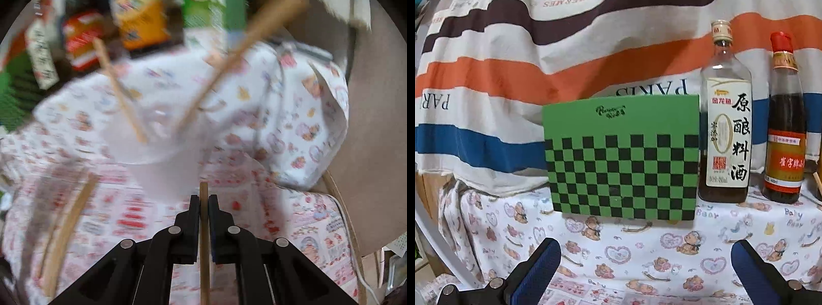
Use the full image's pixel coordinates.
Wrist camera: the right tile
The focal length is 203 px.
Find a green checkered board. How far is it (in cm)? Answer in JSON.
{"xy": [622, 155], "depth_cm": 20.6}
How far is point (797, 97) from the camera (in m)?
0.209
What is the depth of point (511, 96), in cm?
24.8
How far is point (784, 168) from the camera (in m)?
0.233
